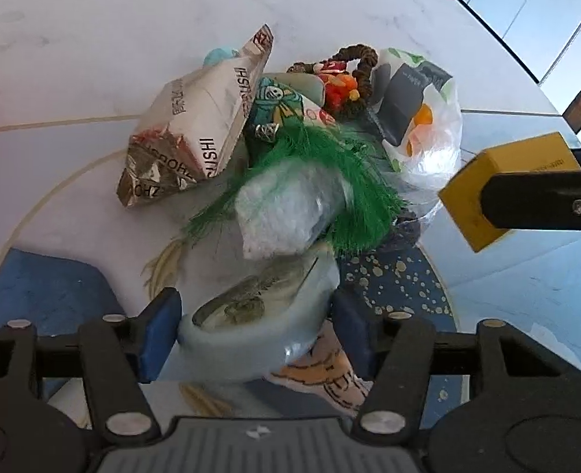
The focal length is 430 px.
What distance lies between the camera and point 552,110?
43.8 centimetres

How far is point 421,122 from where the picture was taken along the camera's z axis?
0.821 feet

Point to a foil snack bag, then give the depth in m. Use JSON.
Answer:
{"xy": [192, 131], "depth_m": 0.184}

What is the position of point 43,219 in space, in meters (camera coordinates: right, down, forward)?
(-0.127, -0.007, 0.198)

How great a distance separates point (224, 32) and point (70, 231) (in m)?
0.211

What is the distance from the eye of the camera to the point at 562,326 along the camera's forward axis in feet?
0.869

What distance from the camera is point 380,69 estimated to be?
29.4 cm

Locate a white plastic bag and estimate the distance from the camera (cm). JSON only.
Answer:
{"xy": [426, 120], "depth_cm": 24.9}

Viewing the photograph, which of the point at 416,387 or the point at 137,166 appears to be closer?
the point at 416,387

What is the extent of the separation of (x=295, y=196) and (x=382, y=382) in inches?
4.34

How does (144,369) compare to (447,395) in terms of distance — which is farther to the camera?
(447,395)

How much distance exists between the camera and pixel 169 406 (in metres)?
0.174

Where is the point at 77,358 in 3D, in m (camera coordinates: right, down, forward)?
(-0.047, 0.028, 0.086)

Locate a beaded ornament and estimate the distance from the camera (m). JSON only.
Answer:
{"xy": [348, 79], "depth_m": 0.287}

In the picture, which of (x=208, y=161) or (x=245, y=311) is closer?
(x=245, y=311)

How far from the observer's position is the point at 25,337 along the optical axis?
3.14 inches

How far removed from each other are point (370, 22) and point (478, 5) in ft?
7.195

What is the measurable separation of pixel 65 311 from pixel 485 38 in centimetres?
55.3

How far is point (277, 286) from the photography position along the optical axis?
0.143 m

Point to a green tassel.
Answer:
(369, 204)

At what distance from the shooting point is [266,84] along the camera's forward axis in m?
0.233
